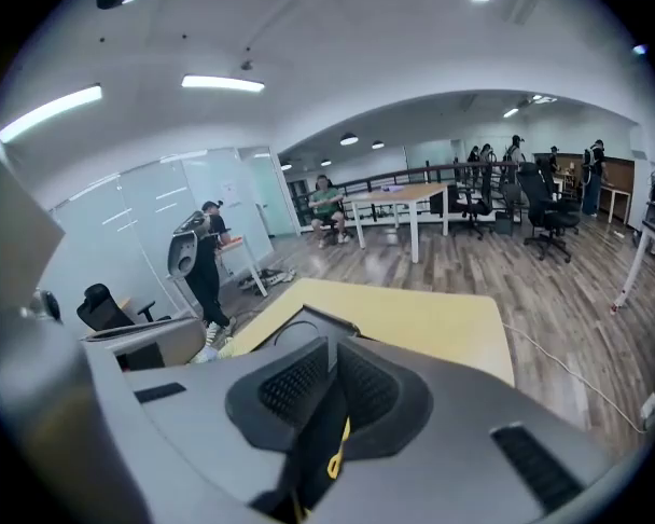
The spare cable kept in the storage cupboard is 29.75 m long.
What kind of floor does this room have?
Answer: The room has a floor of greyish-brown wood-look planks.
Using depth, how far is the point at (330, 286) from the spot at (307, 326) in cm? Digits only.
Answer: 22
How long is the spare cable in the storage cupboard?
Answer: The spare cable is 29.75 m long.
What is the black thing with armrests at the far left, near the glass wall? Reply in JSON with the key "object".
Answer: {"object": "office chair"}
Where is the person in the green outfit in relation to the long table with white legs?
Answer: The person in green is sitting next to the left end of the table.
